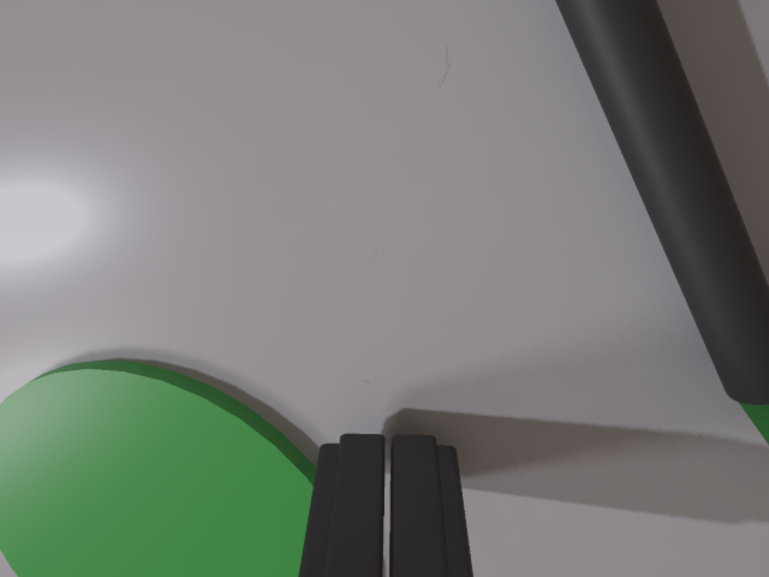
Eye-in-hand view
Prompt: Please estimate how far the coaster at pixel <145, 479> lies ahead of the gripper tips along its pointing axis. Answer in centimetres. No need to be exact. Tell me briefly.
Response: Approximately 1 cm.

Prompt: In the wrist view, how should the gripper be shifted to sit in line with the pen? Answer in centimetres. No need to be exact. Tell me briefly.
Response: Go 4 cm to the right and 6 cm up.

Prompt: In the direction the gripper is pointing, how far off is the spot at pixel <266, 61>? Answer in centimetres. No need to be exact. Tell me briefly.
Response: Still 2 cm.

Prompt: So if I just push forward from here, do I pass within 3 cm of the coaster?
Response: No.

